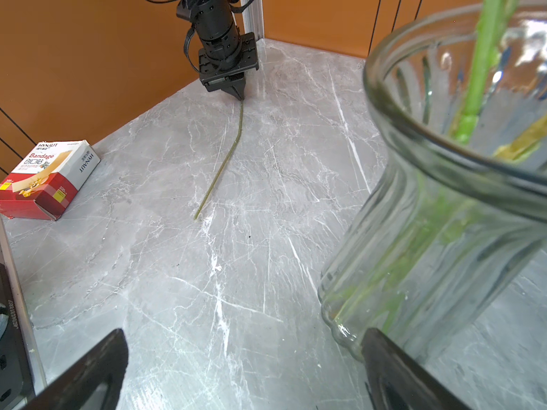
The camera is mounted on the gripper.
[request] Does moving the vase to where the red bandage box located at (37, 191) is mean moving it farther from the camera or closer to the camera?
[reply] Farther
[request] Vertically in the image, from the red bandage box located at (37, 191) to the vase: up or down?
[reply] Down
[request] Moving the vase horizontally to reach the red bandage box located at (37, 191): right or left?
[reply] Left
